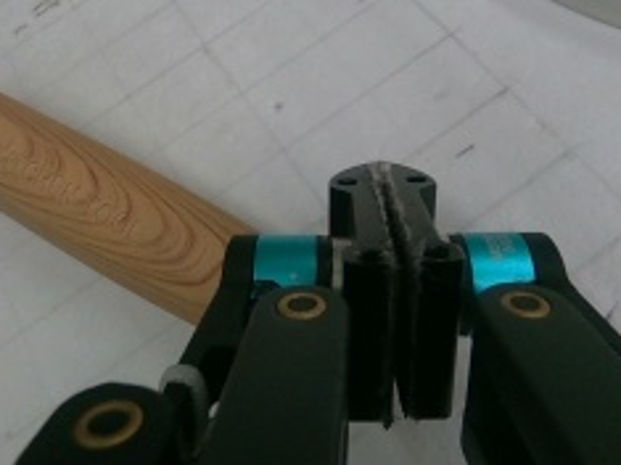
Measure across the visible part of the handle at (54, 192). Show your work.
Actual size: about 2.2 cm
Edge pixels: (34, 228), (85, 139)
Size in the image = sqrt((85 - 34)^2 + (228 - 139)^2) = 103 px
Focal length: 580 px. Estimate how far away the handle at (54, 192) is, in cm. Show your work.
Distance = focal length * actual size / size in the image = 580 * 2.2 / 103 = 12.4 cm
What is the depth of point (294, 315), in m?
0.066
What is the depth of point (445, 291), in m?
0.073
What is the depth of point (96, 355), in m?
0.122
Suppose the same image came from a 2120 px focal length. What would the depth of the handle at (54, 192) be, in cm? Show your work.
Distance = focal length * actual size / size in the image = 2120 * 2.2 / 103 = 45.3 cm
